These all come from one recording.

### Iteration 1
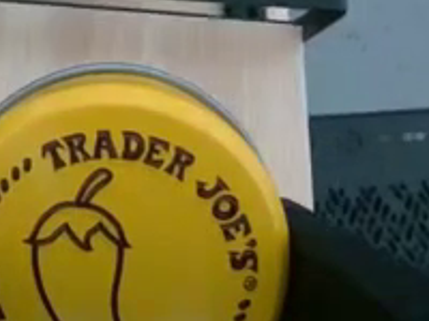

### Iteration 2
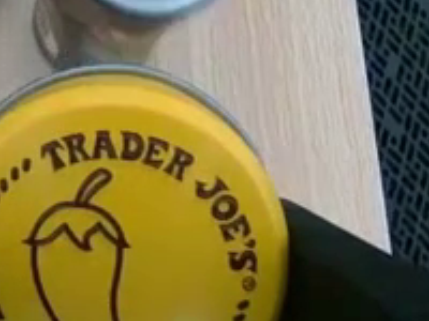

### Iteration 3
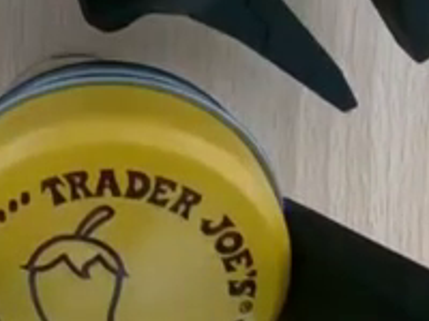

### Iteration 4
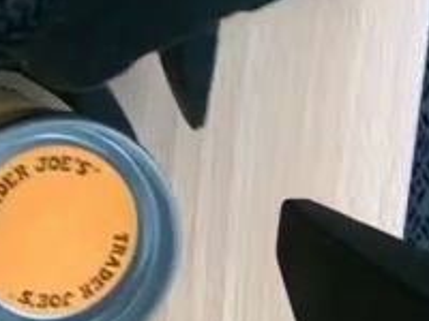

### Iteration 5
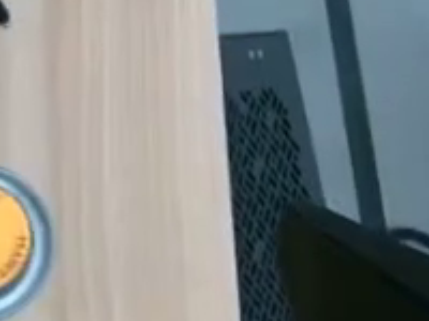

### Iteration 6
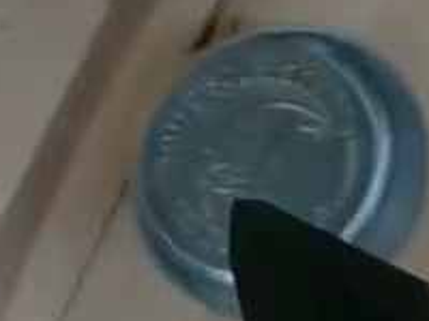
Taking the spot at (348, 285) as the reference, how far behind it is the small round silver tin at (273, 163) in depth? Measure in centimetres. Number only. 5.3
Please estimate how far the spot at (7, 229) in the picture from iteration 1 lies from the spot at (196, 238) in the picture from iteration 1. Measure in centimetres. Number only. 2.4
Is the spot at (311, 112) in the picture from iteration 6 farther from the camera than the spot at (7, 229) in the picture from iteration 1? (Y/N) Y.
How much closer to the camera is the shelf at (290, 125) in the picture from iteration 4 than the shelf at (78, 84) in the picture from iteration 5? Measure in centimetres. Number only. 7.9
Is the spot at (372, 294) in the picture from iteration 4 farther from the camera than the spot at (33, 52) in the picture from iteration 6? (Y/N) N.
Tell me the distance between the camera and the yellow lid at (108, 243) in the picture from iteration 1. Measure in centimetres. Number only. 8.7
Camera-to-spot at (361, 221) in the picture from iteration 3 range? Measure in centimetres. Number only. 22.6
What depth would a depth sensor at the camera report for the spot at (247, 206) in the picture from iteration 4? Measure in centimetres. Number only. 26.2
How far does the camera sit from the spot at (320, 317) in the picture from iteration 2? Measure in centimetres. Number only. 9.0
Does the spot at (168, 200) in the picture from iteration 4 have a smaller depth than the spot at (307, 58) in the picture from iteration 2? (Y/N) Y.
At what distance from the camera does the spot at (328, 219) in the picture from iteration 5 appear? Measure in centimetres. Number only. 10.3
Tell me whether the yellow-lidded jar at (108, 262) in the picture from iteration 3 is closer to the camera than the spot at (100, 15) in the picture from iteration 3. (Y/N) Y.
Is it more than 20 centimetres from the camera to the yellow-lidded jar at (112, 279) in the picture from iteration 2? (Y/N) N.
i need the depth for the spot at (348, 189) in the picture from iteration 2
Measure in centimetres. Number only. 30.3
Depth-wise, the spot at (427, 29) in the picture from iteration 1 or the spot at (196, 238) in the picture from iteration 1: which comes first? spot at (196, 238) in the picture from iteration 1
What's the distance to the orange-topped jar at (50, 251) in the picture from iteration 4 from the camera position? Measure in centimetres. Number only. 12.6
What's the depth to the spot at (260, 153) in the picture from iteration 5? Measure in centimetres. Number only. 81.4
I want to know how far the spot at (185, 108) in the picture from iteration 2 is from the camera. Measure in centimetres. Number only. 8.7
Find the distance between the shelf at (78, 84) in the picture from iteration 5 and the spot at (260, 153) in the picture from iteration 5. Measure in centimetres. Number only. 48.5
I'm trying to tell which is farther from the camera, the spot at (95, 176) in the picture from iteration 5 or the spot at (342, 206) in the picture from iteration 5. spot at (342, 206) in the picture from iteration 5
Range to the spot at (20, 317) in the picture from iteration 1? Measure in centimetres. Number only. 8.8
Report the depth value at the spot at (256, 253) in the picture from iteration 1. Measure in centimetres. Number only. 9.2
